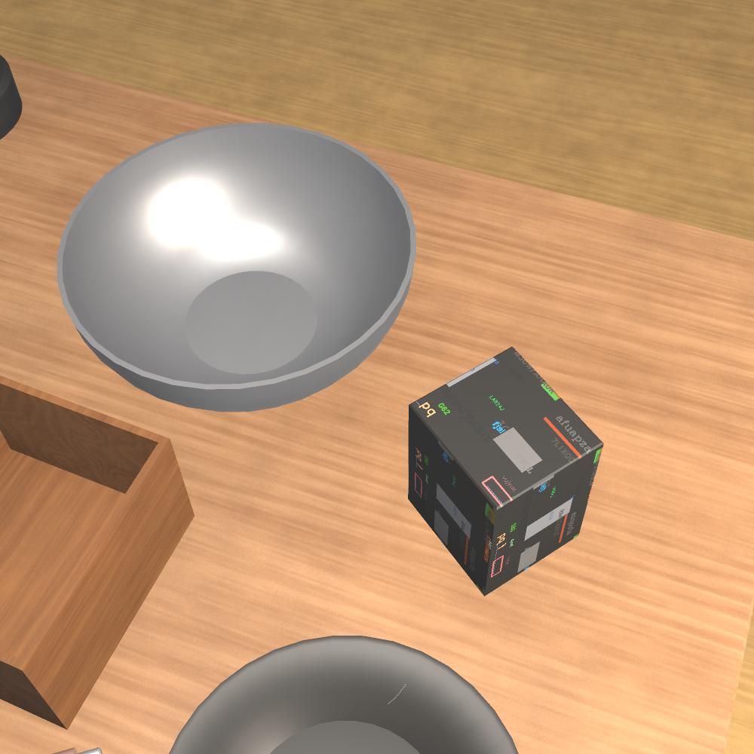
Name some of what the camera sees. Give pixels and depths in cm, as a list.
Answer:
- bowl [237,265]: 66.0 cm

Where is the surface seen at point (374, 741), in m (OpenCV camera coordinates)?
(-0.001, 0.164, 0.492)

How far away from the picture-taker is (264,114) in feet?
5.653

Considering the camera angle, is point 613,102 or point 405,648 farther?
point 613,102

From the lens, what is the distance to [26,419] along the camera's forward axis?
0.548 m

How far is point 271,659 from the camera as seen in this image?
501mm

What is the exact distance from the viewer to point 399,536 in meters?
0.556

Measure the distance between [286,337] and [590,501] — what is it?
19.5 cm

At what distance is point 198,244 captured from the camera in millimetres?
659

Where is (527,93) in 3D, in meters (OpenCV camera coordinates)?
(0.239, -0.450, 1.740)

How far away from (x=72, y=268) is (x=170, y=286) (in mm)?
71

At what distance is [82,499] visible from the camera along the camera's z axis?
22.41 inches

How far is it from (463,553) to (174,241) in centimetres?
26.3

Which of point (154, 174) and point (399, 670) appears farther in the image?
point (154, 174)

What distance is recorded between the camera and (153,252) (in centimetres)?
64.6

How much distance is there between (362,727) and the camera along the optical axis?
0.495m

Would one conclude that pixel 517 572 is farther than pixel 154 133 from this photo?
No

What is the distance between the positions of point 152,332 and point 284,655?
0.214 m
